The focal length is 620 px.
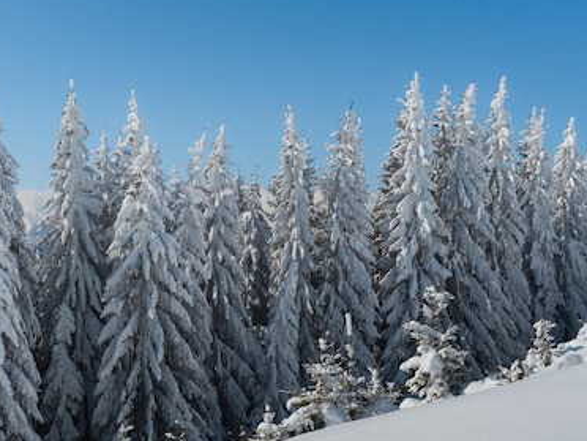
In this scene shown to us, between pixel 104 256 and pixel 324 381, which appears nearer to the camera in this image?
pixel 324 381

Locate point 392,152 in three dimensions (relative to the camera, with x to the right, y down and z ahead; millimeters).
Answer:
(4748, -3265, 30778)

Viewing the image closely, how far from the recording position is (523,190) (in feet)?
122

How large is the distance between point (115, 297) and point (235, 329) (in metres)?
6.75

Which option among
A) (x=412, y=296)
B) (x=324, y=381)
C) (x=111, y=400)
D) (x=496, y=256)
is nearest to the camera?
(x=324, y=381)

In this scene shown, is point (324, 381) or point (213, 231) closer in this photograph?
point (324, 381)

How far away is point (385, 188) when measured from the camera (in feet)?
108

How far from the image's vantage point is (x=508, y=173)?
33499 millimetres

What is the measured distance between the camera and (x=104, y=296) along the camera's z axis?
22426 mm

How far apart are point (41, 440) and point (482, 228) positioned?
21.2 m

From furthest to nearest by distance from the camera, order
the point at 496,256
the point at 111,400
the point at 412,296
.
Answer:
the point at 496,256 > the point at 412,296 > the point at 111,400

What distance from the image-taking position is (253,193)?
113 feet

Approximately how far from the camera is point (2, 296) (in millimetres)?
19246

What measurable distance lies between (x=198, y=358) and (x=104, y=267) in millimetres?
5519

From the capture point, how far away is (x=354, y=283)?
1092 inches

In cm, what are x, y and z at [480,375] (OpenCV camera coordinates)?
(782, 651, 2628)

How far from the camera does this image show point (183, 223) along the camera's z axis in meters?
26.1

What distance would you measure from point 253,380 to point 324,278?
5731 millimetres

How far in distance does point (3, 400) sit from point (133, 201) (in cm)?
802

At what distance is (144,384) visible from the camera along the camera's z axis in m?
22.3

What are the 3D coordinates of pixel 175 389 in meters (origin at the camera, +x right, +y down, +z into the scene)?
(-4.33, 6.21, 22.29)

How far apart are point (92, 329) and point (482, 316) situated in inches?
683

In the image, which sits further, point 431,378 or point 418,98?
point 418,98
